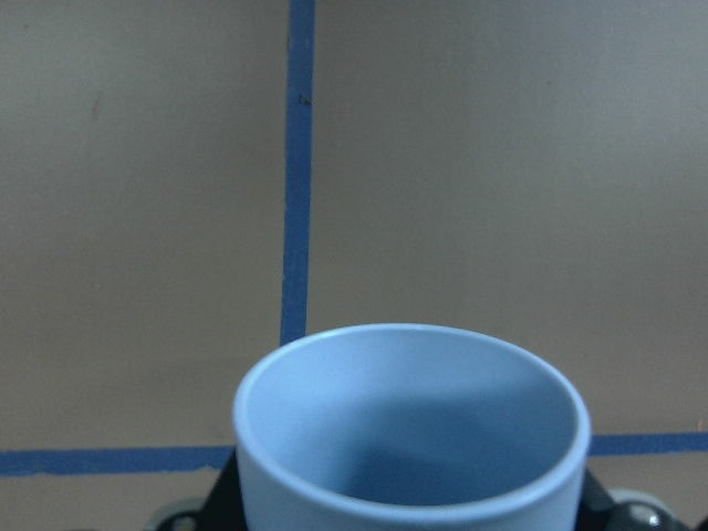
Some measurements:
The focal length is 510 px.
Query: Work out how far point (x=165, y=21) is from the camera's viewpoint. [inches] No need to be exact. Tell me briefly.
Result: From where the picture was taken, point (x=165, y=21) is about 8 inches away.
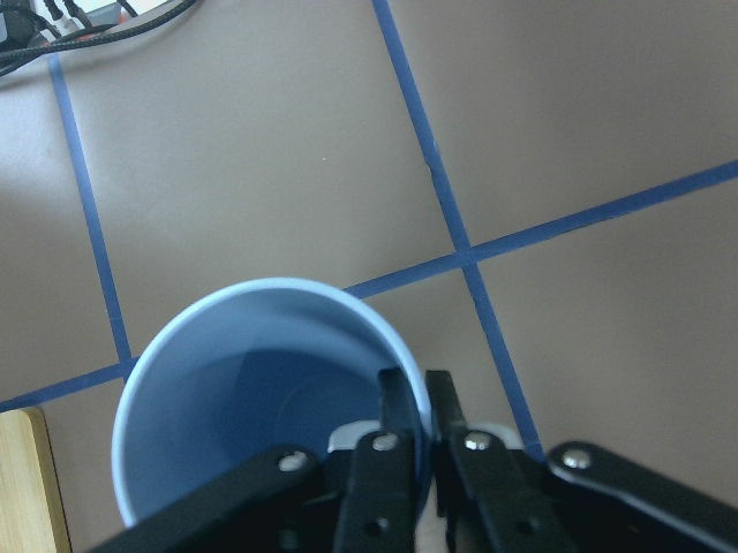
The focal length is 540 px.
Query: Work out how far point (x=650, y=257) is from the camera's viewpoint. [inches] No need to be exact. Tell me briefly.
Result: From where the picture was taken, point (x=650, y=257) is about 12 inches away.
